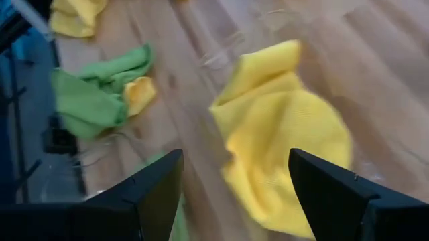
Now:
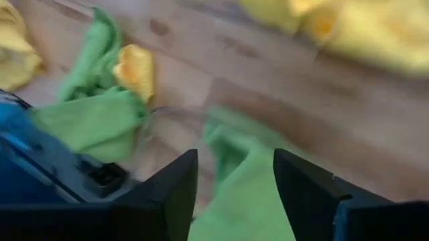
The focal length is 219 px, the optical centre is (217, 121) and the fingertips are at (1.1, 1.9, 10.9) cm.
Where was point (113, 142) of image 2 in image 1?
[86, 124]
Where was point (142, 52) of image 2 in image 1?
[152, 87]
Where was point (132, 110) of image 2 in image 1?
[115, 115]
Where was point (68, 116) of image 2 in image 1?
[74, 89]
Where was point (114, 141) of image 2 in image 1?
[87, 124]
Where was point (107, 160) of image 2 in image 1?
[72, 131]
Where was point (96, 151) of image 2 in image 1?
[70, 120]
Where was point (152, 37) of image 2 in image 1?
[165, 83]
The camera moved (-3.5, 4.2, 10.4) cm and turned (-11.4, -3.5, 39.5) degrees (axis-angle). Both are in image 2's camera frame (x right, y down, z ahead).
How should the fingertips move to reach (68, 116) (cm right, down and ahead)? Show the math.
In image 1: (74, 89)
Lens distortion: small
Corrected for the turn = (74, 89) rotated by (11.4, 3.5, -39.5) degrees = (89, 141)
Shift in y = 141 - 116 = 25 px
Pixels from centre = 141 - 121 = 20 px
Depth = (focal length * move down - pixels from centre * move ahead) / shift = (219 * 4.2 - 20 * 10.4) / 25 = (919.8 - 208) / 25 = 711.8 / 25 = 28.5 cm
Right of the camera ~ -19.8 cm
Down from the camera ~ -0.6 cm
From the fingertips = (right, down, depth) - fingertips = (-19.8, -0.6, 28.5) - (1.1, 1.9, 10.9) = (-20.9, -2.5, 17.6) cm
Between the fingers? no
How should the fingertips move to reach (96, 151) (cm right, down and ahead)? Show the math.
In image 1: (70, 120)
Lens distortion: small, but there's too little parallax to triangulate reliably
Depth by eye ~ 29.7 cm
Right of the camera ~ -16.6 cm
Down from the camera ~ 4.2 cm
From the fingertips = (right, down, depth) - fingertips = (-16.6, 4.2, 29.7) - (1.1, 1.9, 10.9) = (-17.7, 2.3, 18.8) cm
Between the fingers? no
